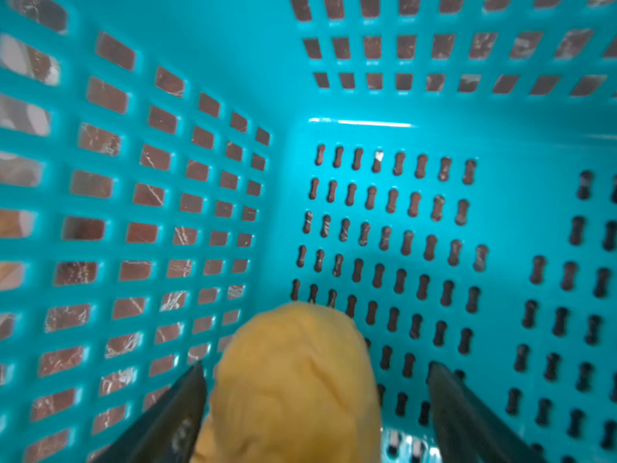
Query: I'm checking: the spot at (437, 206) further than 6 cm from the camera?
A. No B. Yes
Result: B.
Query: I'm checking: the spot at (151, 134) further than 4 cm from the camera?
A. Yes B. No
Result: A.
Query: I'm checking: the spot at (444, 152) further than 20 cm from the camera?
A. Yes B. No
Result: B.
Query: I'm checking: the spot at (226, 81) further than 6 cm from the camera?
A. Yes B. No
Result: A.
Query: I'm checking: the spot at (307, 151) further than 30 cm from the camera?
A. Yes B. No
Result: B.
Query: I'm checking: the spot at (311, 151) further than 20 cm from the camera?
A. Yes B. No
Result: B.
